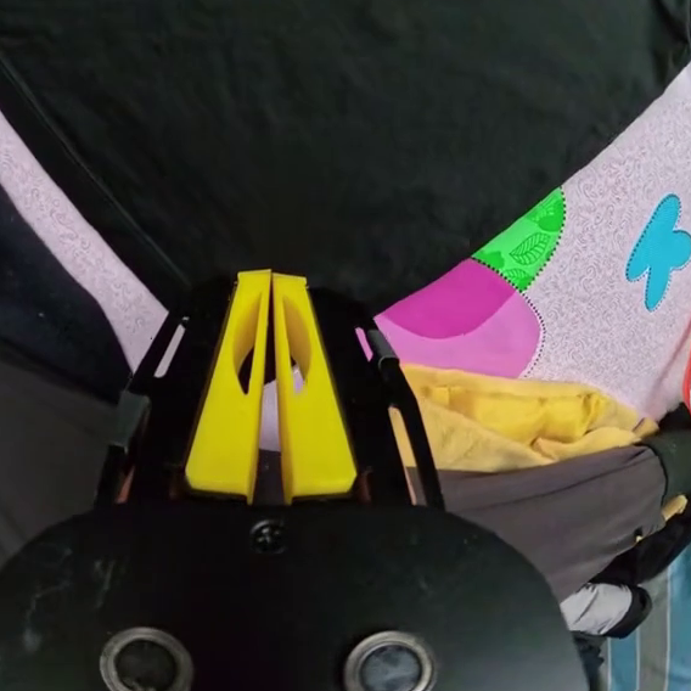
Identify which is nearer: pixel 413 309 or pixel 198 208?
pixel 198 208

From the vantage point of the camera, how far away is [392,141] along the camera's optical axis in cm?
15.4

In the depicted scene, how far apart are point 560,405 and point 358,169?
9.46 inches

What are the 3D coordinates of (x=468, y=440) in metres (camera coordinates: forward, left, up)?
(0.215, -0.080, -0.062)

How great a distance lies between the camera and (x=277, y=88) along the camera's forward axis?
131 millimetres

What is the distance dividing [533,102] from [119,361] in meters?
0.327

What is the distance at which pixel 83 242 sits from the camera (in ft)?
0.540

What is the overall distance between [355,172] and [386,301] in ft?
0.261

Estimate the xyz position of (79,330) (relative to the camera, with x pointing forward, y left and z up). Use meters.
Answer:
(0.196, 0.189, 0.003)

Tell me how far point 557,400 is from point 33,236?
1.332ft

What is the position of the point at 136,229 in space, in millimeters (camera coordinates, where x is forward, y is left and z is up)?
(165, 121, 65)

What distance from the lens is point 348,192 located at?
0.550ft

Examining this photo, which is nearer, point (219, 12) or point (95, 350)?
point (219, 12)

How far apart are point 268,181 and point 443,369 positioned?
0.177 meters

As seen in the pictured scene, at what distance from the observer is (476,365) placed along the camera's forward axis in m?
0.254

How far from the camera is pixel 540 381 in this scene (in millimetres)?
270

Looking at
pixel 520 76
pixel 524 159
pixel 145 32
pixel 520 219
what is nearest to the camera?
pixel 145 32

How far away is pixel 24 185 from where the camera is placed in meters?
0.134

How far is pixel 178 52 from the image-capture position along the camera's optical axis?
11.1 centimetres

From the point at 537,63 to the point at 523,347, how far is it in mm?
189

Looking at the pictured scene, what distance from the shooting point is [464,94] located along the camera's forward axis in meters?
0.142

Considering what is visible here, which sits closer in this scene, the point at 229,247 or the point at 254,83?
the point at 254,83

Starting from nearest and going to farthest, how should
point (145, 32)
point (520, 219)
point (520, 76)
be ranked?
point (145, 32), point (520, 76), point (520, 219)
